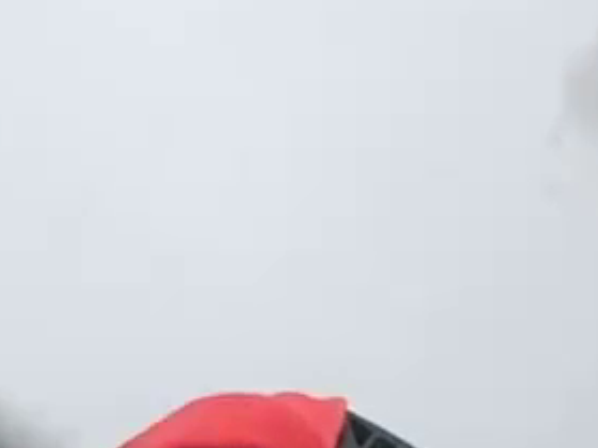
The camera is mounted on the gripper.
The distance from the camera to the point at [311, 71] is 51 cm.
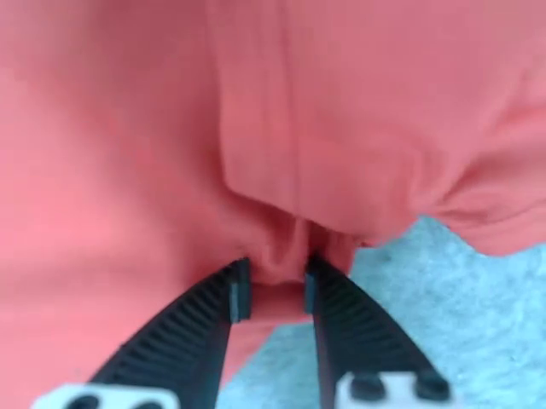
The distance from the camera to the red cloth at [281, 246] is 12 cm.
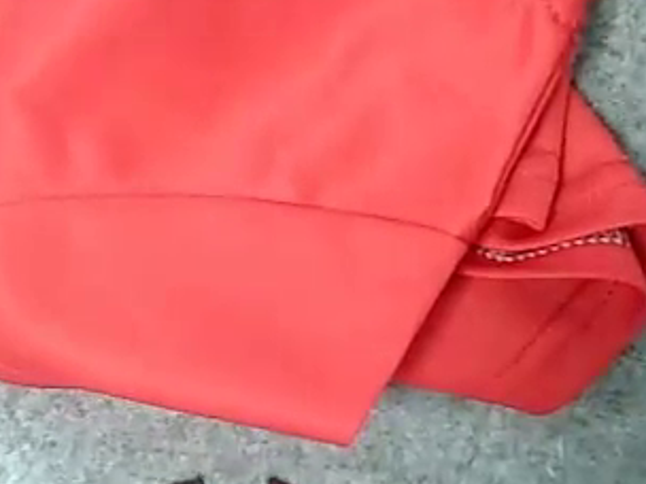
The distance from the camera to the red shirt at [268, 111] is 23 cm.
